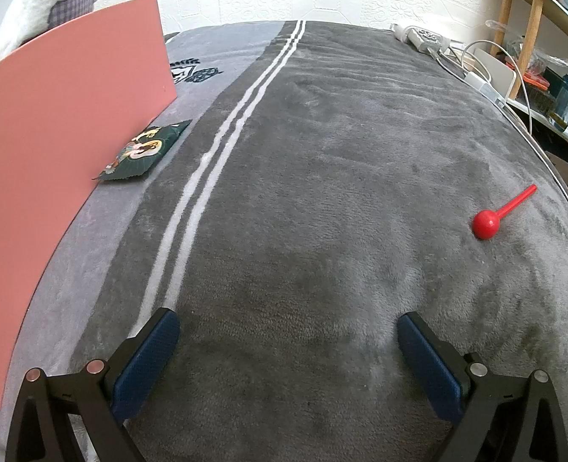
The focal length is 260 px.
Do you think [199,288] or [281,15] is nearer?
[199,288]

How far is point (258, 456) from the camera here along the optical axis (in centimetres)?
6.8

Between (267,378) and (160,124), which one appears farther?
(160,124)

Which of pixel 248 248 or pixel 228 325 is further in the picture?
pixel 248 248

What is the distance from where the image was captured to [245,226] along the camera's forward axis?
12.9 centimetres

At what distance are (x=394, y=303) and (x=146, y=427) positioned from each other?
116mm

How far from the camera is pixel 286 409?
0.080 meters

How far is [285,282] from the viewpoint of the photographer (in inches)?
4.39

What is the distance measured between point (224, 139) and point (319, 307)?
0.133m

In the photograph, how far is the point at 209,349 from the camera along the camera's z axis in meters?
0.094

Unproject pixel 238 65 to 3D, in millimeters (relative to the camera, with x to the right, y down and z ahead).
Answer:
(-57, -206, 276)

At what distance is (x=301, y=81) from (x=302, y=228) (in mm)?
177

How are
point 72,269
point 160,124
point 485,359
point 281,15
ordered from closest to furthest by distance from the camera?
1. point 485,359
2. point 72,269
3. point 160,124
4. point 281,15

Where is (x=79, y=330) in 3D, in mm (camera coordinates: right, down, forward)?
(-101, 48, 92)

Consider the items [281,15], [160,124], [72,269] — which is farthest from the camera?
[281,15]

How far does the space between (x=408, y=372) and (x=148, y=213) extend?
0.152 meters

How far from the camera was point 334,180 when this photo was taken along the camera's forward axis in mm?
146

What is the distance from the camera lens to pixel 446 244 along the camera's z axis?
117 millimetres

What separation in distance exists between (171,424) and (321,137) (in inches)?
7.11

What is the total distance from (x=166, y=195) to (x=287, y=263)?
0.084 metres

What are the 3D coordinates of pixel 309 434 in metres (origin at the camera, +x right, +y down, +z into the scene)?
(0.009, 0.073, 0.073)

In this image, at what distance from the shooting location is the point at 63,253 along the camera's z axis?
0.395 ft

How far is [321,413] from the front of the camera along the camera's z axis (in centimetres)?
7.8
